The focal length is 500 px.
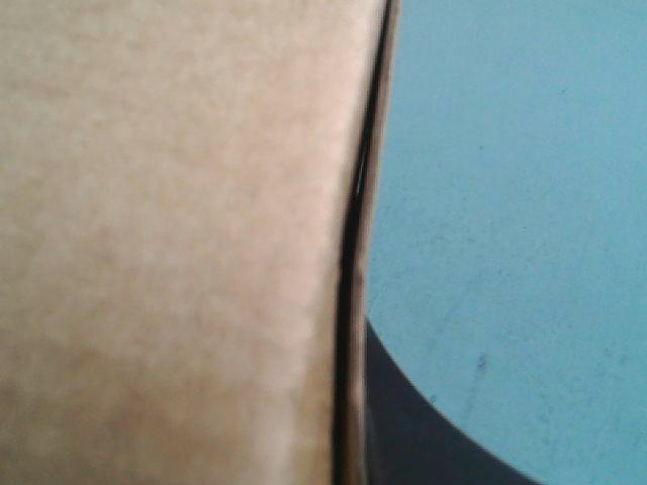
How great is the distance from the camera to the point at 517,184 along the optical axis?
0.347 meters

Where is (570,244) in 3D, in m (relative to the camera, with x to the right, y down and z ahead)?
(0.166, 0.017, 0.336)

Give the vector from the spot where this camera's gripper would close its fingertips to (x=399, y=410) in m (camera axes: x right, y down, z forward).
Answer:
(0.011, -0.002, -0.043)

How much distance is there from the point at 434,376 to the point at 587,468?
9.9 centimetres

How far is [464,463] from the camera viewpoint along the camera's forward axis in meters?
0.064

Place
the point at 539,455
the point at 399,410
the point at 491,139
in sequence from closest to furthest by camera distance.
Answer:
the point at 399,410
the point at 539,455
the point at 491,139

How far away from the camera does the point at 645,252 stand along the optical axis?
0.341 metres

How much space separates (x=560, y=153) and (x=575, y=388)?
0.161 m

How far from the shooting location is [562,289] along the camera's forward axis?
324mm

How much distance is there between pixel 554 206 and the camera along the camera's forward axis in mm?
345

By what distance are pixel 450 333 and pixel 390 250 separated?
6.2cm

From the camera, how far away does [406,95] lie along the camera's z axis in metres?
0.362

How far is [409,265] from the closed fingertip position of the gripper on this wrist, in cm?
20.2

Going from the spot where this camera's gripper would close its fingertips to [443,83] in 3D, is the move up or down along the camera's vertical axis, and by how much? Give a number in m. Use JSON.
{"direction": "up", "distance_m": 0.132}

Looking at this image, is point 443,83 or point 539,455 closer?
point 539,455

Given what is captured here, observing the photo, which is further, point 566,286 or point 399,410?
point 566,286

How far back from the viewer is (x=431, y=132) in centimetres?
35.4

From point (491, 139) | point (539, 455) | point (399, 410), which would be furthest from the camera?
point (491, 139)

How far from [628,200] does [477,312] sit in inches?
5.69

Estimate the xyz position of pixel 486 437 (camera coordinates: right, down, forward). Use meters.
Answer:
(0.093, 0.124, 0.286)

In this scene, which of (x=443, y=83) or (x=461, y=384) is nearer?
(x=461, y=384)

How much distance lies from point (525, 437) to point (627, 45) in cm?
31.7

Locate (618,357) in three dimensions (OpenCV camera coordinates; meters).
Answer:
(0.183, 0.086, 0.313)

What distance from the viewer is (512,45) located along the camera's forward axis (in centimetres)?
39.0

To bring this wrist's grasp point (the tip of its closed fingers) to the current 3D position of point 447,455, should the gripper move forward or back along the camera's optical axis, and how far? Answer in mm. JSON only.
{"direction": "back", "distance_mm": 56}

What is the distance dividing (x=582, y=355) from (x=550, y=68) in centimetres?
21.5

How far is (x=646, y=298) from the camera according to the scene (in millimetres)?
329
